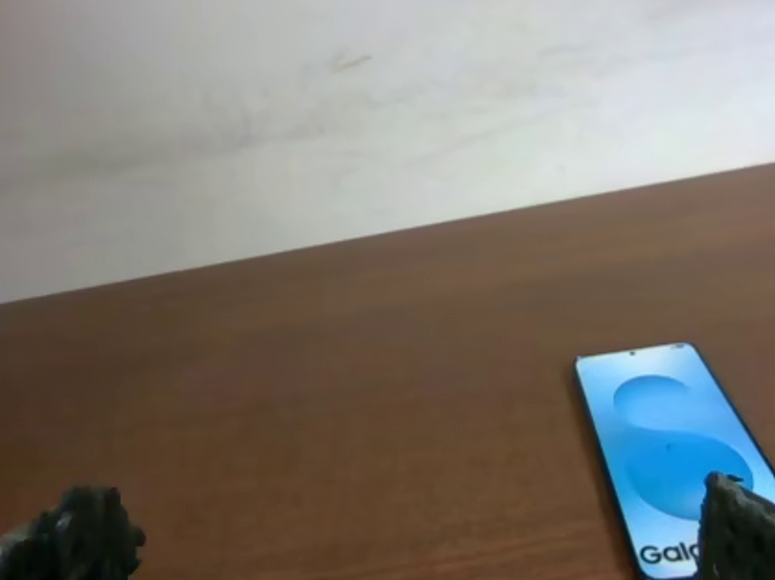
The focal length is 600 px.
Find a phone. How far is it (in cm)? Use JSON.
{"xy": [670, 430], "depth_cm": 32.0}
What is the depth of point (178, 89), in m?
0.563
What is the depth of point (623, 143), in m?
0.593
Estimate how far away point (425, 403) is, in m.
0.387
